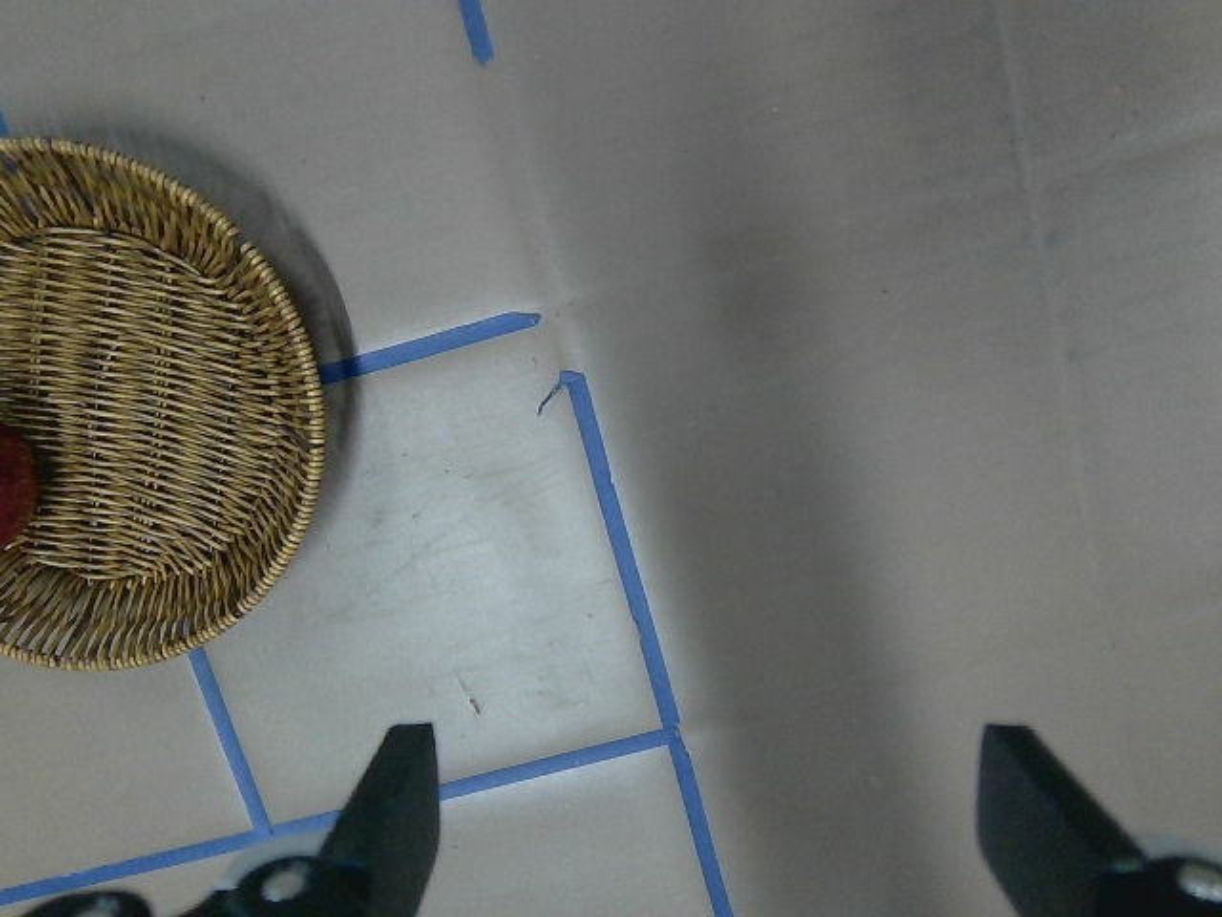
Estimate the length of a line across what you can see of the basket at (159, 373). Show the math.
Physical size ≈ 22.5 cm
Opposite edges: (162, 174), (162, 658)
Size in the image = 658 − 174 = 484 px
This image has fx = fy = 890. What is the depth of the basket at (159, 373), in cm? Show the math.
Depth = focal length × physical size / size in the image = 890 × 22.5 / 484 = 41.4 cm
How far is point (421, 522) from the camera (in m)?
0.454
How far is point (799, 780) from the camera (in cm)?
48.1
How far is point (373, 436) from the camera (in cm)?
44.5
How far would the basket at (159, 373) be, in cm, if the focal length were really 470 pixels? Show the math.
Depth = focal length × physical size / size in the image = 470 × 22.5 / 484 = 21.8 cm
